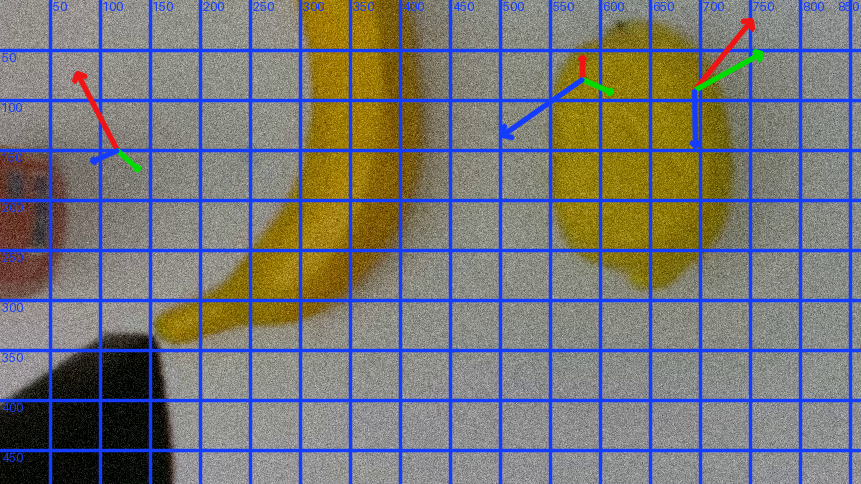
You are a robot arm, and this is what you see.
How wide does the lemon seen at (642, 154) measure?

56mm

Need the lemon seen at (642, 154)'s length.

87mm

